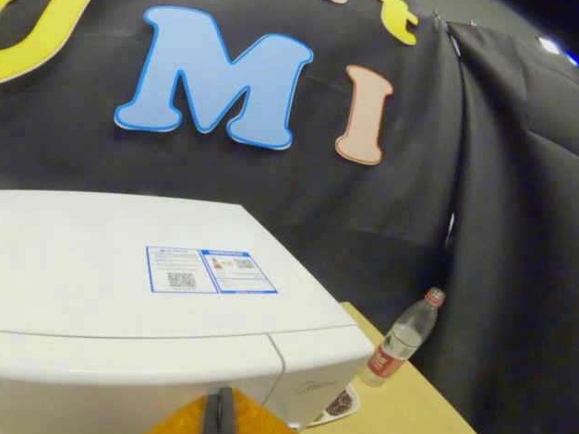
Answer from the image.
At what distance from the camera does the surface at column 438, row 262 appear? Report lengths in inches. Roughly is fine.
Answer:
38 inches
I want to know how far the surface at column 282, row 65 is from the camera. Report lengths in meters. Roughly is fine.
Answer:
0.55 meters
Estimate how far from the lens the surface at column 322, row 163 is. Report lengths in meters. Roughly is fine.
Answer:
0.69 meters
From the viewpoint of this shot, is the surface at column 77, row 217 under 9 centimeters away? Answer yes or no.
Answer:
no
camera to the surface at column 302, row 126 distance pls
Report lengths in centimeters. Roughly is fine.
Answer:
63 centimeters
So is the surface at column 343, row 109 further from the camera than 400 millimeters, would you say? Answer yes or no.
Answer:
yes
